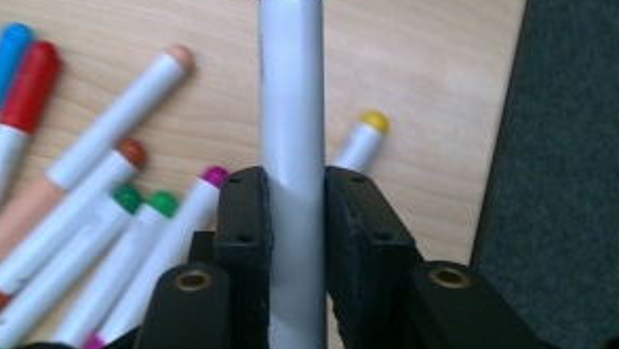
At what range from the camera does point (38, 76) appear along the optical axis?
209 millimetres

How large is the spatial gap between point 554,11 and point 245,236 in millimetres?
1064

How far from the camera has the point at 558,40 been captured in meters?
0.95

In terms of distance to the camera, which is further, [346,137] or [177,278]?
[346,137]

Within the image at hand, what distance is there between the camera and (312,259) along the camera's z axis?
0.10m

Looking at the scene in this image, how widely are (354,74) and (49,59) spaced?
0.15 metres

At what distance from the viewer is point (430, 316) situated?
0.213 feet

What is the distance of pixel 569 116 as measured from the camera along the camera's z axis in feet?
3.00

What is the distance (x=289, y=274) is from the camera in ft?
0.30

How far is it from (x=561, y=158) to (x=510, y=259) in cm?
21.2

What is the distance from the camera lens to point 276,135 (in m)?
0.10

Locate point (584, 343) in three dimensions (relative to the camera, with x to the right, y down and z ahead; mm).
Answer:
(458, 285, 828)

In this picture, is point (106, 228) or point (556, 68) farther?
point (556, 68)

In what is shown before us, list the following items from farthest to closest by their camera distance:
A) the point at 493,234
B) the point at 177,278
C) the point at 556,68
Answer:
the point at 556,68 → the point at 493,234 → the point at 177,278

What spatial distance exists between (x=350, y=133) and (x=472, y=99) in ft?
0.20

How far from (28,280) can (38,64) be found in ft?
0.34

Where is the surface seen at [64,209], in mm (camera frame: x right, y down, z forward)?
(-111, 16, 195)

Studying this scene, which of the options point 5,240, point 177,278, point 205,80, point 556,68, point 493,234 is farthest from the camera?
point 556,68

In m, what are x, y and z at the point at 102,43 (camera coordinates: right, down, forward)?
(-0.109, -0.069, 0.228)

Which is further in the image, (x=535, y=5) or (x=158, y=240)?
(x=535, y=5)

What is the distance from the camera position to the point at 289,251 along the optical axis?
0.308ft

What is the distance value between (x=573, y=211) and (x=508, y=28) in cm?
74.9

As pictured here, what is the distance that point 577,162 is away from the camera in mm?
895
